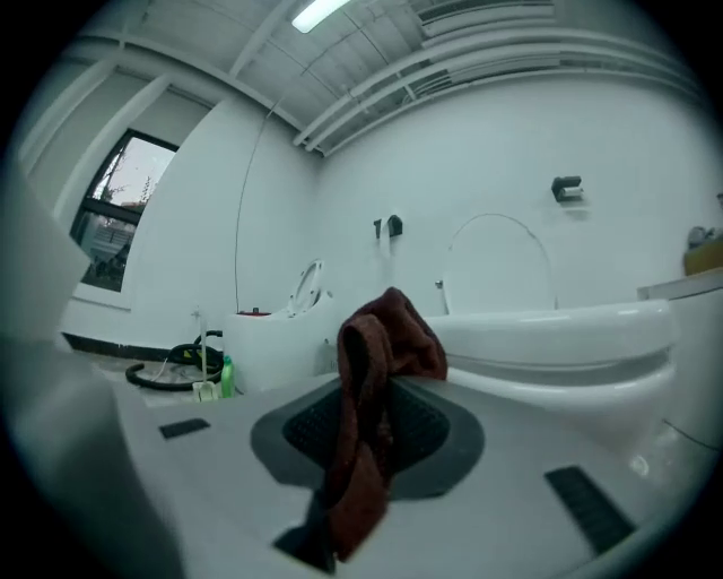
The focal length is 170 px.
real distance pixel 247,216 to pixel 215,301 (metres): 0.84
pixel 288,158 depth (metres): 1.73
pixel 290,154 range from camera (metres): 1.75
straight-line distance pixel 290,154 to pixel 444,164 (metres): 1.87
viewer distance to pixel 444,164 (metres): 1.01
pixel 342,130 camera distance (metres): 1.92
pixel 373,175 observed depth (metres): 1.43
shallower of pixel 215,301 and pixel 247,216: pixel 215,301
